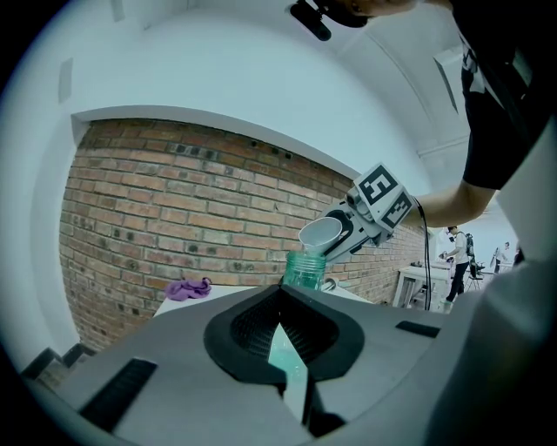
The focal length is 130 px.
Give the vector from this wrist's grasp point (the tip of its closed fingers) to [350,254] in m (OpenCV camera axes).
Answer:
(0.122, 0.006, 0.107)

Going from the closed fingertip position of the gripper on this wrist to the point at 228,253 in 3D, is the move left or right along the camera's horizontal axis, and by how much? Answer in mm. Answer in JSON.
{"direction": "left", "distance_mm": 221}

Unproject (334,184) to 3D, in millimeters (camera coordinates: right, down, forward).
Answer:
(360, -242, 791)

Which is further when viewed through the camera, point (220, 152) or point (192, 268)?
point (220, 152)

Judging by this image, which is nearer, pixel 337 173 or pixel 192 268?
pixel 192 268

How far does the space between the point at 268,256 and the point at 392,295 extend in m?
1.74

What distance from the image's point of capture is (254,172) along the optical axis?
592 mm

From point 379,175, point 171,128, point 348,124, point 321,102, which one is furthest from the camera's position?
point 348,124

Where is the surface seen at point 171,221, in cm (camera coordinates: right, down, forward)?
(-43.3, -0.1, 45.1)

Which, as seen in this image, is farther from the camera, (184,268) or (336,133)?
(336,133)

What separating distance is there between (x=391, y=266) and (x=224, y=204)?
1663 millimetres

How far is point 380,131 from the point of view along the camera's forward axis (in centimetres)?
90.8

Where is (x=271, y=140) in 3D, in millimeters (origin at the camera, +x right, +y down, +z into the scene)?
(-30, -374, 550)

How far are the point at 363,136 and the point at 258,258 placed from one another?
1065 millimetres

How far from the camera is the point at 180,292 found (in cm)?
34.4

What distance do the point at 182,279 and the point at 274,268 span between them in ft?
1.36

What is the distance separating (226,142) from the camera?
542 millimetres

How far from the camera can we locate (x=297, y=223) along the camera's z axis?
67.0cm

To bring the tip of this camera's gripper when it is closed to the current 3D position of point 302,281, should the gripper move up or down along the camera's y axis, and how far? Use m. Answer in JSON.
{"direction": "down", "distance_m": 0.037}

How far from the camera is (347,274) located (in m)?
0.82

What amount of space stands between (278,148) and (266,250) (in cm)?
52.6

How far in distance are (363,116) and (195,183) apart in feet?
4.27

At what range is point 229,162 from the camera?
1.795 feet

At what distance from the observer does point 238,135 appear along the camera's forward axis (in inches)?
22.14

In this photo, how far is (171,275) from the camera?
43.7 cm

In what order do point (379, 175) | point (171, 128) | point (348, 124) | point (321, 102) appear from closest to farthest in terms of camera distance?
point (379, 175) → point (171, 128) → point (321, 102) → point (348, 124)

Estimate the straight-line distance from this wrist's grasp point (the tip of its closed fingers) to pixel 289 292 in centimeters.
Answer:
1.5
